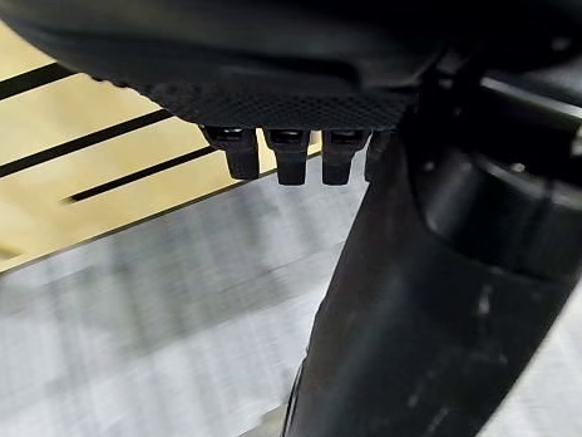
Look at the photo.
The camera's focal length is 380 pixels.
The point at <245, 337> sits 61 centimetres from the camera.
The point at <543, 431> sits 53 centimetres from the camera.
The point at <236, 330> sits 61 centimetres from the camera.
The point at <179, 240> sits 66 centimetres from the camera.
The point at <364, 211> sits 7 centimetres from the camera.
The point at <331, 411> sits 8 centimetres from the camera.
